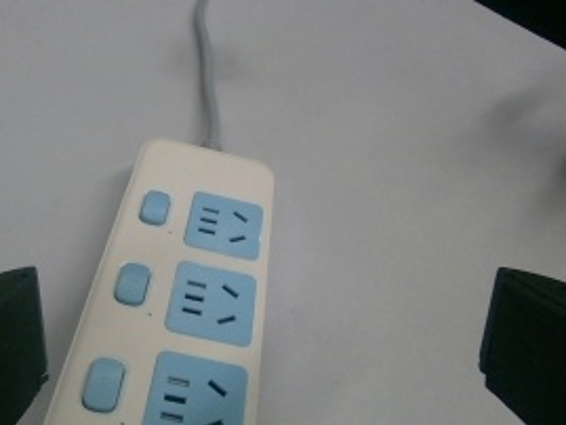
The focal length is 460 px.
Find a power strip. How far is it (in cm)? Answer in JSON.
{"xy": [175, 325], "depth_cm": 18.1}
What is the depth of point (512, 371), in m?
0.081
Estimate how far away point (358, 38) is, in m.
0.409
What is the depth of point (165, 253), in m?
0.200
